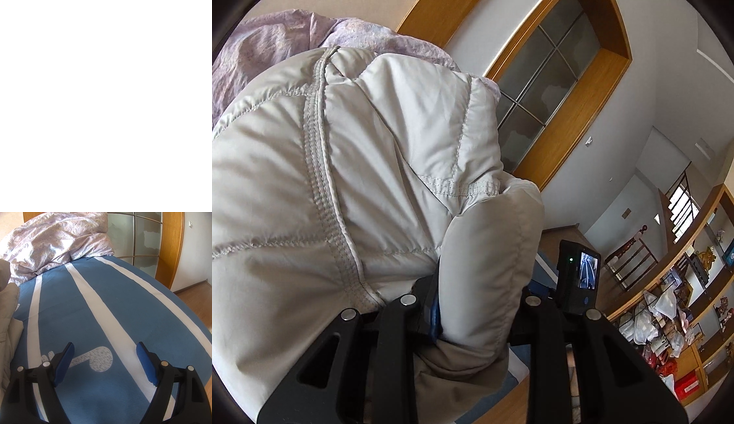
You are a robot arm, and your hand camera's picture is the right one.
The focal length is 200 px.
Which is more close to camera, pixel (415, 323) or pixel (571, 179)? pixel (415, 323)
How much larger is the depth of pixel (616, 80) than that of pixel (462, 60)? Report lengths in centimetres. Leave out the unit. 43.3
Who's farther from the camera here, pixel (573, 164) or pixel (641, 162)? pixel (641, 162)
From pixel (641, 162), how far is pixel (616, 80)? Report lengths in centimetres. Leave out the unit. 326.5
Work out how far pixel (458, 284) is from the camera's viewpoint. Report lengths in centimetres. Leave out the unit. 6.8
